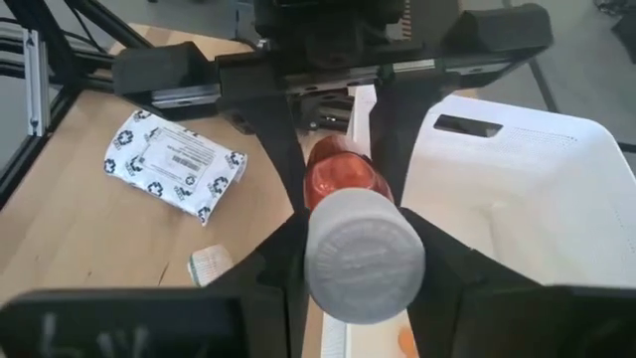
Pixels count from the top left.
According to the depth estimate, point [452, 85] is 147mm from the camera.
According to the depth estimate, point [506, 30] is 137mm from the camera.
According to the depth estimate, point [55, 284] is 389mm from the camera.
